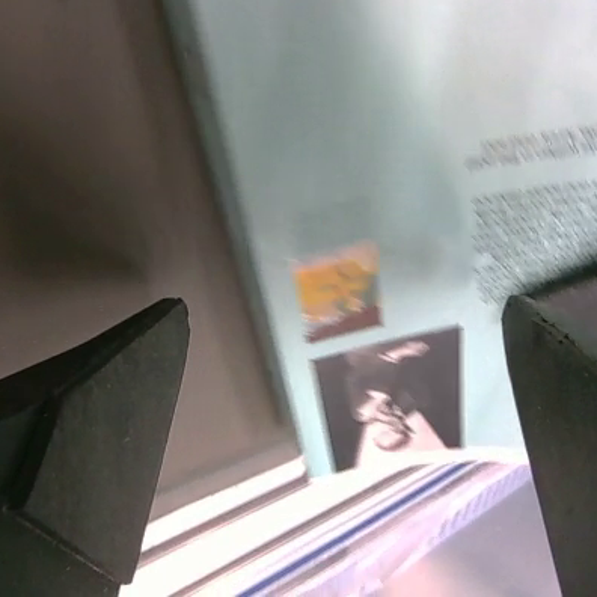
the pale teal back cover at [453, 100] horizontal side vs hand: right
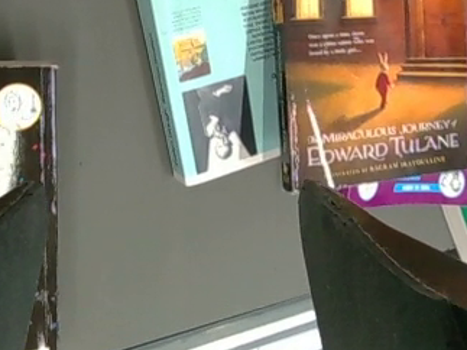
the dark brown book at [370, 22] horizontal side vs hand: right
